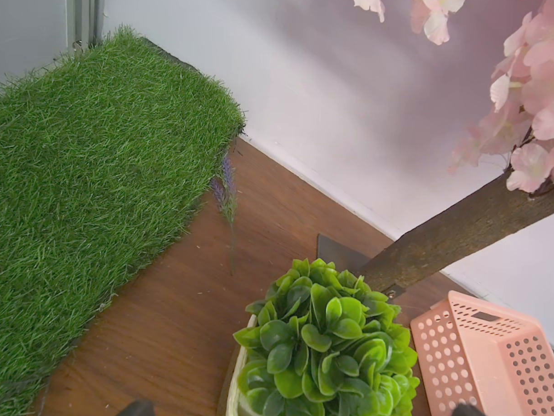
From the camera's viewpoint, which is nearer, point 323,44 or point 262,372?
point 262,372

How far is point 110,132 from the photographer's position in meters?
0.38

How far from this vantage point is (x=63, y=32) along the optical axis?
18.30 inches

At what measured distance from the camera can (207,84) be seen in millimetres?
498

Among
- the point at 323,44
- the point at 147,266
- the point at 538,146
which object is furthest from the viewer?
the point at 323,44

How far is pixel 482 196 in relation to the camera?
0.29 m

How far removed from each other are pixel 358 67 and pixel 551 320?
68.5 centimetres

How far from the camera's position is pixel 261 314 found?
22.6 centimetres

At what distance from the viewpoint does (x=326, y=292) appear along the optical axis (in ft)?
0.75

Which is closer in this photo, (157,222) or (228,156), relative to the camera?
(157,222)

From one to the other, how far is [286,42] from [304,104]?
0.09 meters

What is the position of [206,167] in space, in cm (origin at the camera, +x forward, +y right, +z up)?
(42.4, -9.3, 4.9)

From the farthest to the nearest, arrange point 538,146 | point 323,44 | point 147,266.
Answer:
point 323,44, point 147,266, point 538,146

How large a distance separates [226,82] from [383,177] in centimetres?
30.1

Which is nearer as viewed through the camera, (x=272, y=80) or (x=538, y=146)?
(x=538, y=146)

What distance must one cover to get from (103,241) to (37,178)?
83 millimetres

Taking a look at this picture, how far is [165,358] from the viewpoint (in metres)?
0.30

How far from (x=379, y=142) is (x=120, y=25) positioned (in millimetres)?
431

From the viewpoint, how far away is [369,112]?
0.47 meters

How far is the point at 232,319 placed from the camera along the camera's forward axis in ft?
1.15

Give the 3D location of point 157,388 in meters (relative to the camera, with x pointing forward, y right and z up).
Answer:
(0.278, -0.108, -0.153)

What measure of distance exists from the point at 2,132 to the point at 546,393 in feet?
2.56

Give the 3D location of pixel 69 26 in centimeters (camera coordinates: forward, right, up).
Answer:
(46.8, -29.0, 23.8)
